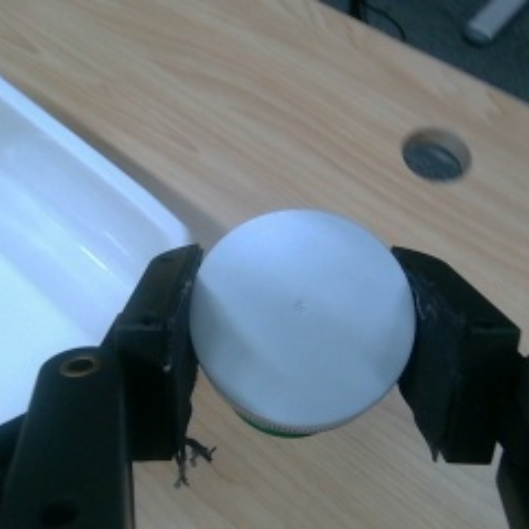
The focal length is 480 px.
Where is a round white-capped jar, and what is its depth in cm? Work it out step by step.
Location: (300, 316)
Edges: (213, 384), (390, 252)
Size in the image = sqrt((390 - 213)^2 + (384 - 252)^2) = 221 px
Real size: about 4.0 cm
Depth = focal length * real size / size in the image = 480 * 4.0 / 221 = 8.7 cm
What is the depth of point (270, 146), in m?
0.35
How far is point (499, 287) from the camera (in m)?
0.30
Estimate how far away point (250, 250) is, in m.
0.09
